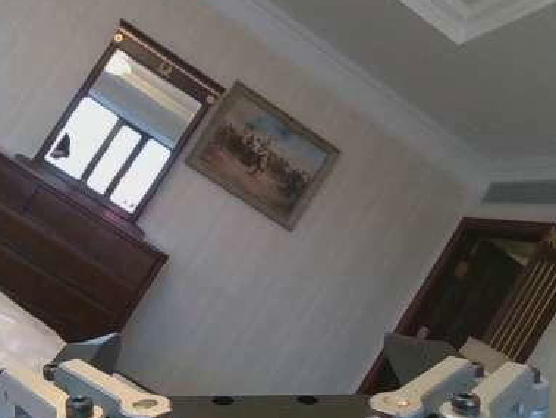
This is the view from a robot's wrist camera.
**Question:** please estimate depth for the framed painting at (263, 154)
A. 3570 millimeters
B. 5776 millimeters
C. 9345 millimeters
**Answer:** A

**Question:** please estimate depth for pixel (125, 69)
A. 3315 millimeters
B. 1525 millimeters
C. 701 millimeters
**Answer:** A

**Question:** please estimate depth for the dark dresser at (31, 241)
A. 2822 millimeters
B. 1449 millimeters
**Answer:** A

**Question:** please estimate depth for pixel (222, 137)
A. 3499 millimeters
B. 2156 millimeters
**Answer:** A

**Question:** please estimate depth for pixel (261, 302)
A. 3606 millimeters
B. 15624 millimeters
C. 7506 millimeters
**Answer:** A

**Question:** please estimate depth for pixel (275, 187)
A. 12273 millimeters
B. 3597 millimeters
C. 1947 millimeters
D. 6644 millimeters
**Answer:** B

